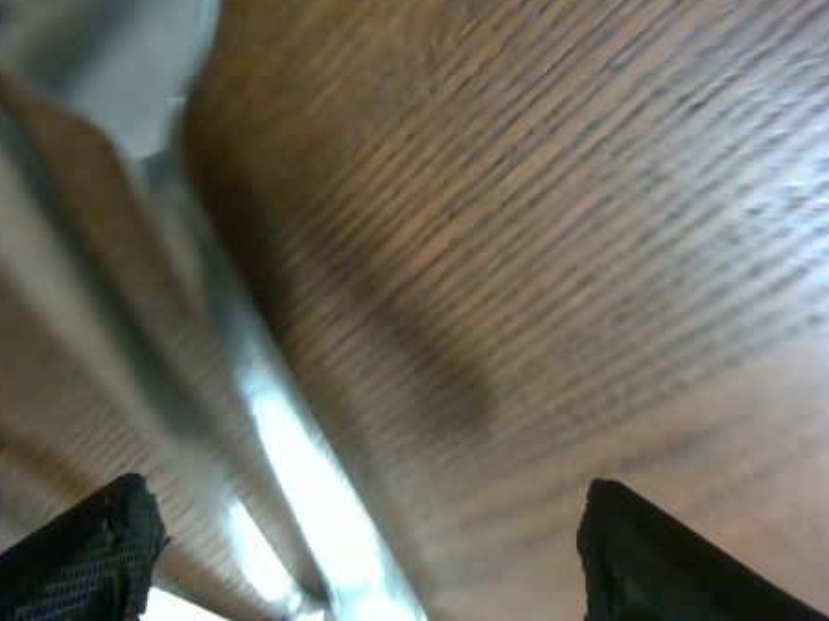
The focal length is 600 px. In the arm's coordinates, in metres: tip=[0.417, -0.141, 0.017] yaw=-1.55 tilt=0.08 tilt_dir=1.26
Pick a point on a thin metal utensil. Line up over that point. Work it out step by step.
Thin metal utensil: pixel (98, 32)
Where the gripper would land: (372, 426)
Offset right in the picture ≈ -0.040 m
Offset up in the picture ≈ 0.070 m
Picture right, in the arm's axes = (cos(yaw), sin(yaw)) = (cos(-1.55), sin(-1.55)) = (0.021, -1.000)
Picture up, in the arm's axes = (-sin(yaw), cos(yaw)) = (1.000, 0.021)
Move = offset right × picture right + offset up × picture up = -0.040 × (0.021, -1.000) + 0.070 × (1.000, 0.021) = (0.069, 0.041) m
Target = tip + move = (0.417, -0.141) + (0.069, 0.041) = (0.486, -0.100) m
Length of the move = √(0.069² + 0.041²) = 0.080 m
Lined up before moving (within 0.02 m)? 0.080 ≥ 0.02, so no
